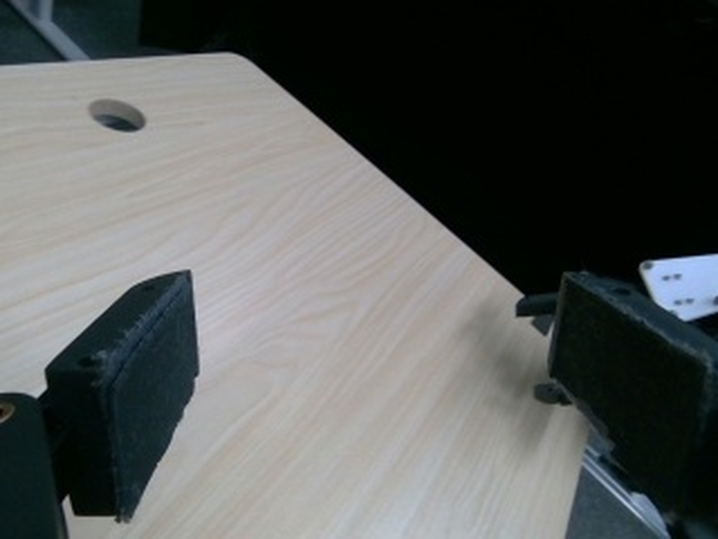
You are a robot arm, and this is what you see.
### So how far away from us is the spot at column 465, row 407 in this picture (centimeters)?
Maybe 41.3 centimeters.

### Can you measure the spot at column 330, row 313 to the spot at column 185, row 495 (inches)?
They're about 7.3 inches apart.

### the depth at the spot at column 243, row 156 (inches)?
Looks like 19.7 inches.

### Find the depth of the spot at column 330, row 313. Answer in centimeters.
Depth: 40.8 centimeters.

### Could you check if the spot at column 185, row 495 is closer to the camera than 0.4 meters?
yes

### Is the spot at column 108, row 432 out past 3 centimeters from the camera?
yes

